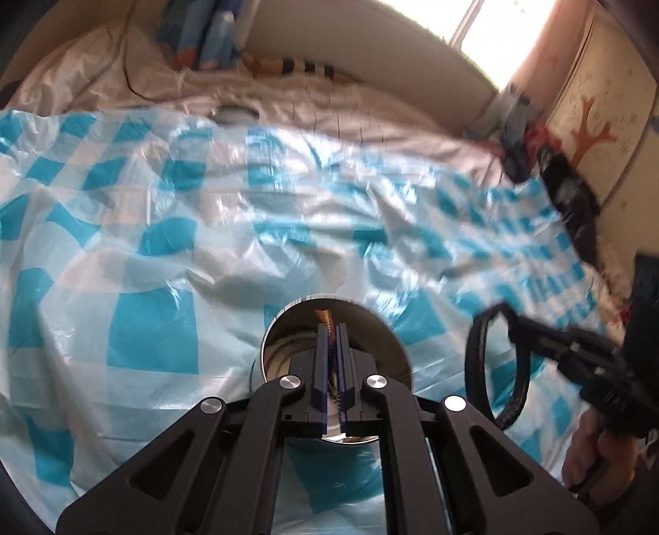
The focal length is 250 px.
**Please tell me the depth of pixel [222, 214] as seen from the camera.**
Around 23.9 centimeters.

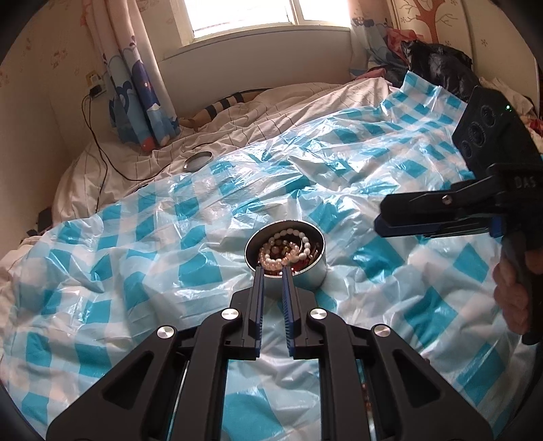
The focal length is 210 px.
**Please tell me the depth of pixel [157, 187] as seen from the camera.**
Around 52.6 centimeters.

